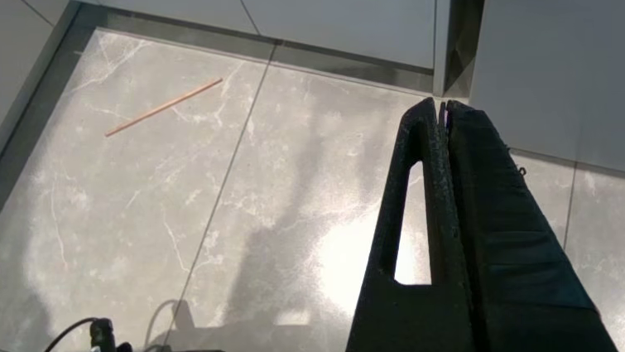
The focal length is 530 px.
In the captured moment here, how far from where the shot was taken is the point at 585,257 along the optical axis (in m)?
0.787

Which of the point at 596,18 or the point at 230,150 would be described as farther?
the point at 230,150

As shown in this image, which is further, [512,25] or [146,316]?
[146,316]

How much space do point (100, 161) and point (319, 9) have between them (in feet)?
1.617

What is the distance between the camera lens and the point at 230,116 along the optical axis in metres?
0.977

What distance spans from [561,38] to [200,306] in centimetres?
67.7

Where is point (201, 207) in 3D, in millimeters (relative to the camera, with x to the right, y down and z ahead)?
(-185, 52, 943)

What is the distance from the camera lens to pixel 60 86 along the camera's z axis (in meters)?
1.053

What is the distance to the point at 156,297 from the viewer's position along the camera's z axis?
91.6cm

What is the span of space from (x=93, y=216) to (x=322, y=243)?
39.9 cm

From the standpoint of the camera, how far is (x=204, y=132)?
97.9 centimetres

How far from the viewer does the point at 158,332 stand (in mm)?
901

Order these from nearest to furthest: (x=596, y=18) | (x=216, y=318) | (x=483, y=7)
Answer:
(x=596, y=18) < (x=483, y=7) < (x=216, y=318)

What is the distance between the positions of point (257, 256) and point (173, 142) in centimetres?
26.2

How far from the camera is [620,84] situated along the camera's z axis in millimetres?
565

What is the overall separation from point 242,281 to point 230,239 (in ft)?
0.237

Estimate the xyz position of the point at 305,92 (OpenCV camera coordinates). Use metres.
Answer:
(-0.013, -0.150, 0.958)

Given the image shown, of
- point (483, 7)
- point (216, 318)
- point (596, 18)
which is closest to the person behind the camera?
point (596, 18)

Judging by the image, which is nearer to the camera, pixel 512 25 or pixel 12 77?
pixel 512 25

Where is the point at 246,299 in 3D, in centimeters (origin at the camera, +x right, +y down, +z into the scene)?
(-10.3, 19.6, 88.5)

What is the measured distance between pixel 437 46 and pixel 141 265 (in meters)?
0.598

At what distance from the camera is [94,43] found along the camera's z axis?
3.495 ft

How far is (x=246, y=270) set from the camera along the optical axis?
89.8 centimetres
